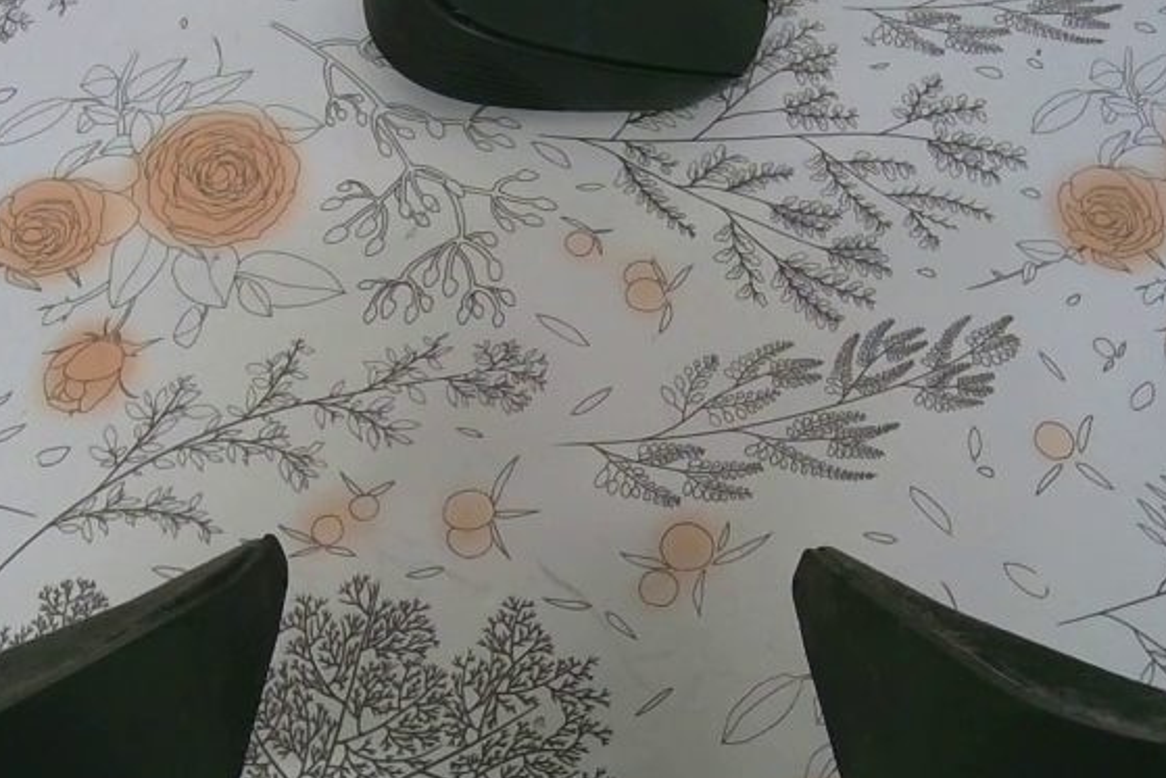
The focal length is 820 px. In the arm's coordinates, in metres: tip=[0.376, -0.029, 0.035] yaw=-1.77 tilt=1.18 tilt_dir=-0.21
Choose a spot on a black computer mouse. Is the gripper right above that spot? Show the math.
Black computer mouse: at (580, 36)
Going straight down, the gripper lands at: (536, 587)
Gap right in the picture: about 0.010 m
Gap up in the picture: about 0.122 m
Picture right, in the arm's axes = (cos(yaw), sin(yaw)) = (cos(-1.77), sin(-1.77)) = (-0.198, -0.980)
Picture up, in the arm's axes = (-sin(yaw), cos(yaw)) = (0.980, -0.198)
Move = gap right * picture right + gap up * picture up = 0.010 * (-0.198, -0.980) + 0.122 * (0.980, -0.198) = (0.118, -0.034) m
New position = tip + move = (0.376, -0.029) + (0.118, -0.034) = (0.494, -0.063) m
Length of the move = sqrt(0.118^2 + (-0.034)^2) = 0.123 m
Lined up (within 0.02 m)? 0.123 >= 0.02, so no
